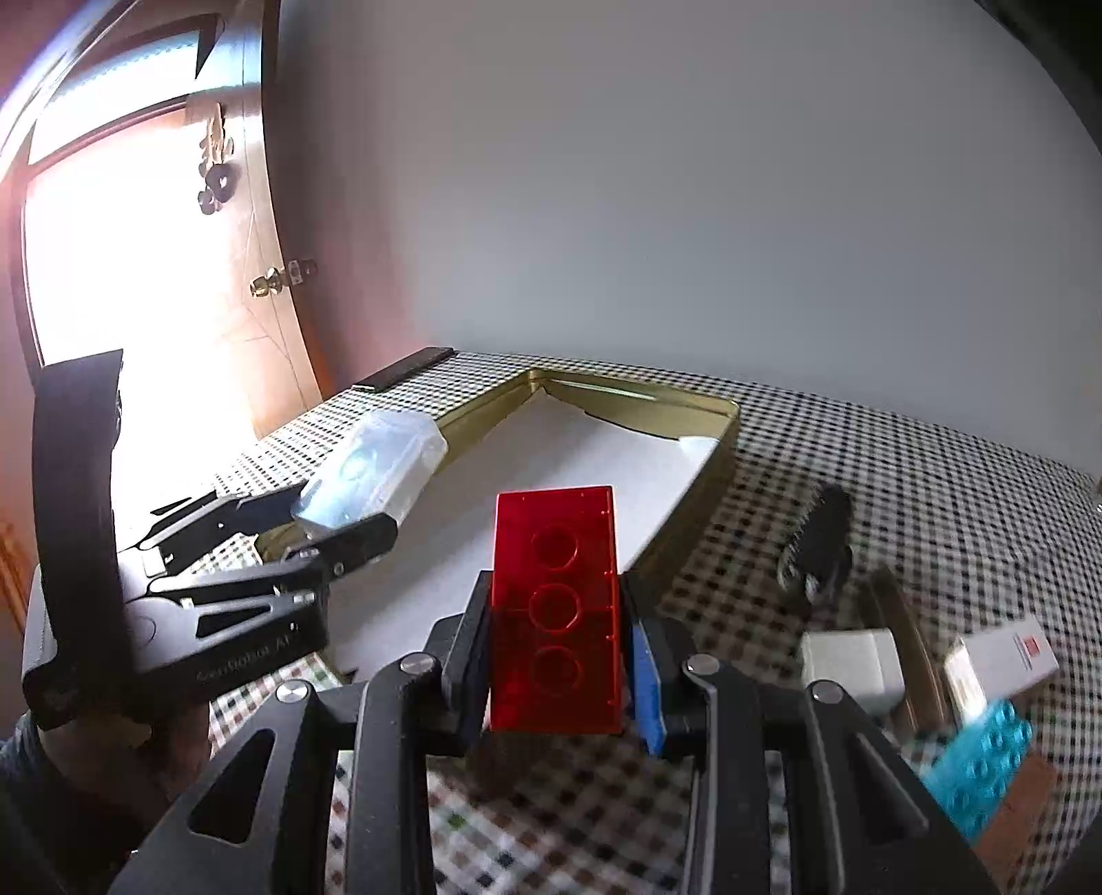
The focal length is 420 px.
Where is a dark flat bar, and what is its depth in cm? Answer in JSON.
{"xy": [407, 369], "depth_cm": 56.6}
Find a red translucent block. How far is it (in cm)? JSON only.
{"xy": [555, 606], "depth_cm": 9.2}
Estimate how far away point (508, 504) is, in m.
0.104
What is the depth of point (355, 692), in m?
0.064
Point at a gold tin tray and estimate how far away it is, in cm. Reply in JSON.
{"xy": [713, 455], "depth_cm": 22.0}
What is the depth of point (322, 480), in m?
0.187
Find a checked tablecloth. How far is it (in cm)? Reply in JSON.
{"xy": [896, 482], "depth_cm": 24.5}
